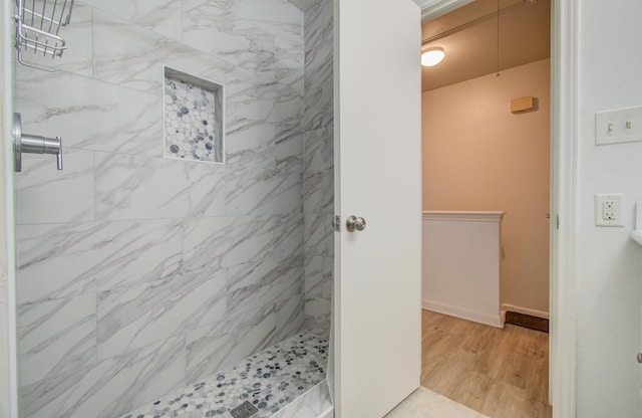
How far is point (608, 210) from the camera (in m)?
1.044
